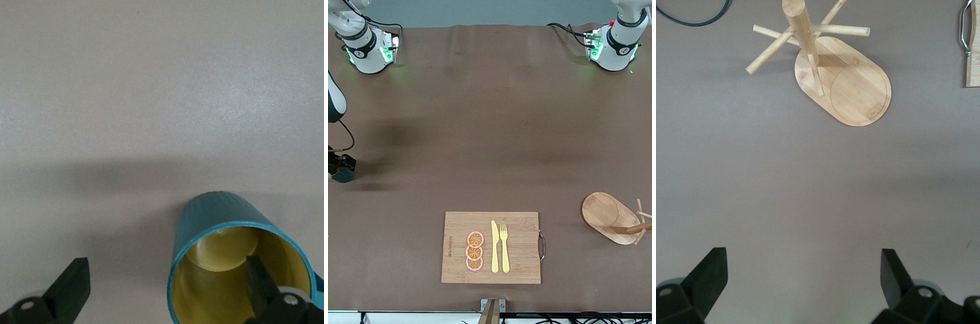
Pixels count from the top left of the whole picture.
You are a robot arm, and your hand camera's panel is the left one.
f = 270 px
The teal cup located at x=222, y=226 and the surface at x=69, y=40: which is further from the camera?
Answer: the surface at x=69, y=40
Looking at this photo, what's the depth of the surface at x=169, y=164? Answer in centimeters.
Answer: 23.2 centimeters
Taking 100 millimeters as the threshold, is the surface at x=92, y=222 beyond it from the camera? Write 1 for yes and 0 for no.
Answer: 1
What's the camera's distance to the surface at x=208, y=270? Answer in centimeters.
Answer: 23.4 centimeters
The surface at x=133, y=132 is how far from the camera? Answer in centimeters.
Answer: 23.3 centimeters
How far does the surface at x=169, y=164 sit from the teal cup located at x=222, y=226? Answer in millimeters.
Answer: 97 millimeters
